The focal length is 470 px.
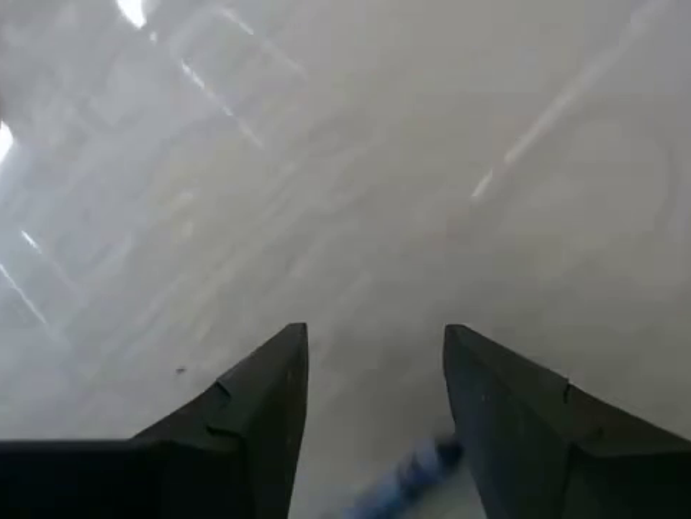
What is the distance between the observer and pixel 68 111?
146 millimetres

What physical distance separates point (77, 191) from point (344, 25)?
0.095m

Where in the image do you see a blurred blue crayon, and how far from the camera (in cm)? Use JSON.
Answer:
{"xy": [411, 469], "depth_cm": 11.4}

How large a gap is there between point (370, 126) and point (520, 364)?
7.0 centimetres

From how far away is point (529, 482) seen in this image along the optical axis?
0.069 m

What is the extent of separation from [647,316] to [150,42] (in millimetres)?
153

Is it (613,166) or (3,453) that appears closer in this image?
(3,453)

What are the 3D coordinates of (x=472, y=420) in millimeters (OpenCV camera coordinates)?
(24, 31, 89)

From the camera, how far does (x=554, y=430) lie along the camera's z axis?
0.062m

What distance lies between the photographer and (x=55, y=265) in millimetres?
144

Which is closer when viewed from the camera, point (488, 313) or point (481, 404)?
point (481, 404)

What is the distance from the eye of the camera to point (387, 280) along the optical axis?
0.389ft

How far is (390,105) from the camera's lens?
0.121 meters

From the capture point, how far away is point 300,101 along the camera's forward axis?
0.128 m

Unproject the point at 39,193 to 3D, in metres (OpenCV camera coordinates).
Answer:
(-0.099, -0.021, 0.147)

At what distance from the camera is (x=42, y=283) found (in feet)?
0.475

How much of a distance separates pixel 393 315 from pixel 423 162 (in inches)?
1.54

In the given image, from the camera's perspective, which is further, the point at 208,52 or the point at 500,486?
the point at 208,52
